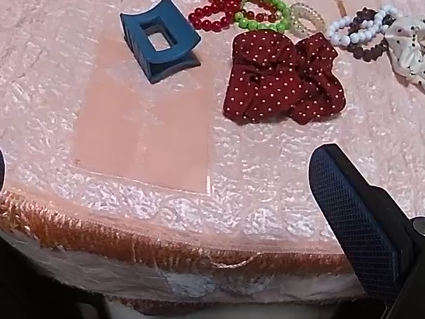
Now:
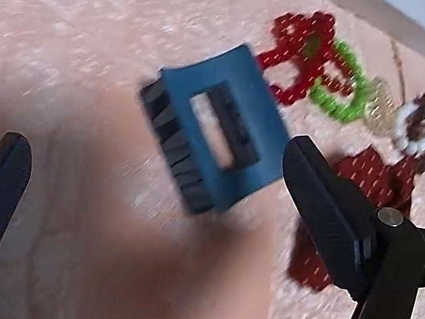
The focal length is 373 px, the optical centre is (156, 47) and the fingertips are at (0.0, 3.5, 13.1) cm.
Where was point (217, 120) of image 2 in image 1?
[161, 36]
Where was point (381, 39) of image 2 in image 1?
out of view
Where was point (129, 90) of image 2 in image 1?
[118, 36]
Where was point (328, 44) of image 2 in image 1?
out of view
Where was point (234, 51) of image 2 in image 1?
[161, 3]
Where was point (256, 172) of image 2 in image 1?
[176, 50]
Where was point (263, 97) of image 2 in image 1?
[181, 19]
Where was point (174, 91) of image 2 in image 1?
[128, 23]
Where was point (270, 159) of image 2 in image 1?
[184, 42]
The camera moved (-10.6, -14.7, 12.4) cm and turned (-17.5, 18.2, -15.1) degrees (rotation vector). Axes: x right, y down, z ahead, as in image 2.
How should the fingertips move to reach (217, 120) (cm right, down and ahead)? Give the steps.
Same point in image 1: (161, 36)
Lens distortion: small
Without the rotation = (161, 36) rotated by (17.5, -18.2, 15.1) degrees = (55, -101)
Parallax in y = -101 - 120 = -221 px
Pixels from centre = -101 - 47 = -148 px
Depth = (focal length × move down - pixels from centre × move ahead) / parallax = (373 × (-14.7) - (-148) × 12.4) / (-221) = (-5483.1 - (-1835.2)) / (-221) = -3647.9 / (-221) = 16.5 cm
Right of the camera = (x - centre x) × depth / focal length = (217 - 156) × 16.5 / 373 = 2.7 cm
Down from the camera = (y - centre y) × depth / focal length = (120 - 47) × 16.5 / 373 = 3.2 cm
Offset = (right, down, depth) - fingertips = (2.7, 3.2, 16.5) - (0.0, 3.5, 13.1) = (2.7, -0.3, 3.4) cm
If I closed now, would that point be between the fingertips? no
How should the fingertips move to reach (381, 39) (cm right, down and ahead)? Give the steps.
Same point in image 1: out of view, so can't triangulate
Estimated depth ≈ 27.0 cm
Right of the camera ≈ 18.8 cm
Down from the camera ≈ -0.7 cm
Offset = (right, down, depth) - fingertips = (18.8, -0.7, 27.0) - (0.0, 3.5, 13.1) = (18.8, -4.2, 13.9) cm
If I closed now, would that point be between the fingertips? no
